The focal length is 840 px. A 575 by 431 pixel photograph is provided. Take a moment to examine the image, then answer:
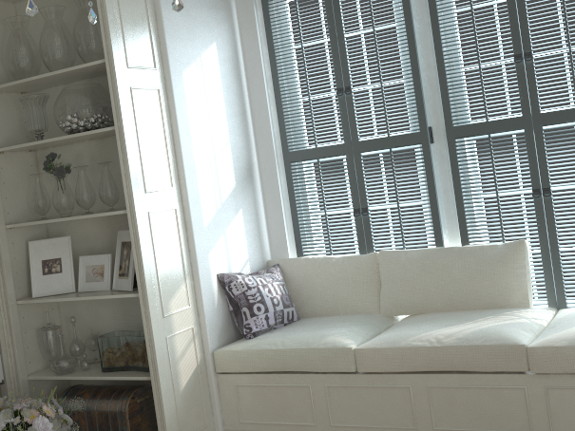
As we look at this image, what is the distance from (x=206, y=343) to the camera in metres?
4.31

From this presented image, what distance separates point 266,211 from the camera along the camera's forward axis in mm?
4978

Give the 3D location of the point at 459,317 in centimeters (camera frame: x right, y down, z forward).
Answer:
(83, 49, 418)

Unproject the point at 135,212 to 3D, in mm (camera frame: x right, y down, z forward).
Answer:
(-716, -15, 3929)

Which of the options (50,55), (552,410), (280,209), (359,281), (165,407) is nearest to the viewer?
(552,410)

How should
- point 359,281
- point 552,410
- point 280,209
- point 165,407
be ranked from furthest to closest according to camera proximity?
point 280,209 > point 359,281 > point 165,407 > point 552,410

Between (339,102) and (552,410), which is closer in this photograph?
(552,410)

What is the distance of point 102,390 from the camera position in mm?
4293

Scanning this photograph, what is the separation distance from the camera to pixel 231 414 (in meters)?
4.33

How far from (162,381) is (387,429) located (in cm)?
107

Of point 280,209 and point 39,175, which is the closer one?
point 39,175

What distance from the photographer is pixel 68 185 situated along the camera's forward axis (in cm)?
443

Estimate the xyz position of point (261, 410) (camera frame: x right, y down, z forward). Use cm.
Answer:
(-13, 97, 424)

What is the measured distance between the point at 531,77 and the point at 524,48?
0.15 metres

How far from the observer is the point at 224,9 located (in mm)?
4785

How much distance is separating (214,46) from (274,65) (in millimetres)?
383

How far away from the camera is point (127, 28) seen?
13.2ft

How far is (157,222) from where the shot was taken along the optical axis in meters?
4.08

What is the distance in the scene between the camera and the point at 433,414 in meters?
3.84

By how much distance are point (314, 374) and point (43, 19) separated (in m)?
2.41

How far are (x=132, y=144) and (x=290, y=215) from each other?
129 centimetres

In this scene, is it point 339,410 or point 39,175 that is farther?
point 39,175

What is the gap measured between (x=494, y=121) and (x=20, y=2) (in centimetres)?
265
